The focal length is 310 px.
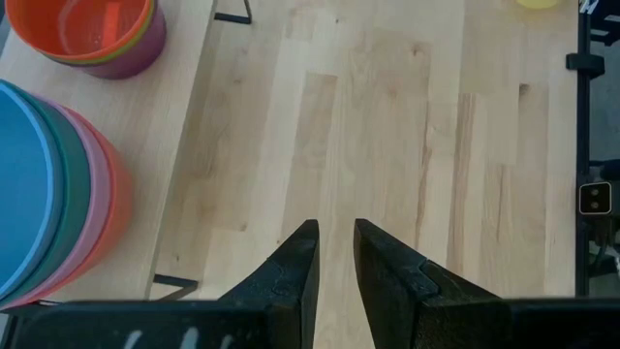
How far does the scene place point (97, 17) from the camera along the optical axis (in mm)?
305

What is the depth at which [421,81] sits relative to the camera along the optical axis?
1.573 feet

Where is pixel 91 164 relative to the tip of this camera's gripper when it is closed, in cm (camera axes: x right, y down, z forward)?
(-15.8, -2.8, 9.8)

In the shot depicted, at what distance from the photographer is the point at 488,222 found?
17.60 inches

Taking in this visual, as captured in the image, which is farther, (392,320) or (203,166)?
(203,166)

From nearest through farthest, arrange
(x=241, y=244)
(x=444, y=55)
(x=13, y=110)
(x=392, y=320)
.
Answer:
(x=392, y=320), (x=13, y=110), (x=241, y=244), (x=444, y=55)

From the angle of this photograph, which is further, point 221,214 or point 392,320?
point 221,214

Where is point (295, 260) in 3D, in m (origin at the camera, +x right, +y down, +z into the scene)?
(-0.004, 0.019, 0.073)

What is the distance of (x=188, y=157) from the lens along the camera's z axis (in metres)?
0.451

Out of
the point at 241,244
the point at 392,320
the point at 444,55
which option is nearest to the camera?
the point at 392,320

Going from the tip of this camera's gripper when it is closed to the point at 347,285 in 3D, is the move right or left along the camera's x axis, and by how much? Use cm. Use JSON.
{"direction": "right", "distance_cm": 3.7}

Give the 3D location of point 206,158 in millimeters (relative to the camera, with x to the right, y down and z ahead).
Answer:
(-152, -27, 451)

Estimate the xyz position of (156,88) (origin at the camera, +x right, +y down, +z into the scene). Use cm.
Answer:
(-15.6, -8.9, 31.2)

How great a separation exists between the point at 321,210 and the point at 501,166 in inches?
10.85

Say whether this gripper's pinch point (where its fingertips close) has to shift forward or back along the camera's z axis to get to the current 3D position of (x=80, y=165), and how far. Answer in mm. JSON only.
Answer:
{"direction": "forward", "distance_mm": 87}

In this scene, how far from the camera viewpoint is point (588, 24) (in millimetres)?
499

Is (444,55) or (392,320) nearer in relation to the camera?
(392,320)

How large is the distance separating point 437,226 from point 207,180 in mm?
333

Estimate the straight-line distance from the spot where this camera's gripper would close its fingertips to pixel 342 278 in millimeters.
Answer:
343

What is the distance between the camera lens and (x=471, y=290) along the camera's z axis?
0.060 m

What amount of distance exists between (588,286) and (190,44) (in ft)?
1.972

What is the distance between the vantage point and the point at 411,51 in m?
0.487

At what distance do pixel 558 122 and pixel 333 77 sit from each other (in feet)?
1.150

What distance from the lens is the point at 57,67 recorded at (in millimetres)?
311

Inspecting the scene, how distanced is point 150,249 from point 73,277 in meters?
0.072

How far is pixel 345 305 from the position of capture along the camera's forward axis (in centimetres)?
42.4

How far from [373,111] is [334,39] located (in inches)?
5.18
